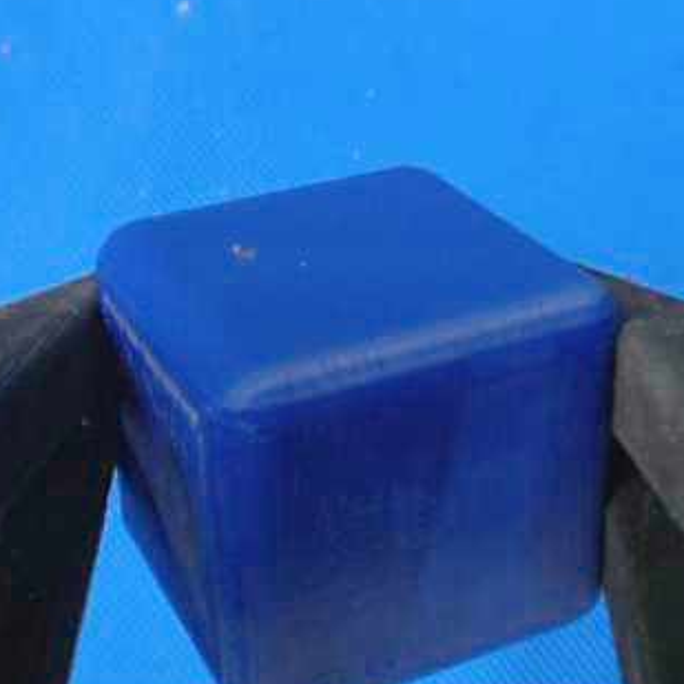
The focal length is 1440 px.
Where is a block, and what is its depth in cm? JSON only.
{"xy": [368, 410], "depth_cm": 10.7}
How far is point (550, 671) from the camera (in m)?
0.243
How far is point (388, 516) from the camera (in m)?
0.112
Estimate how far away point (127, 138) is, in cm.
26.1
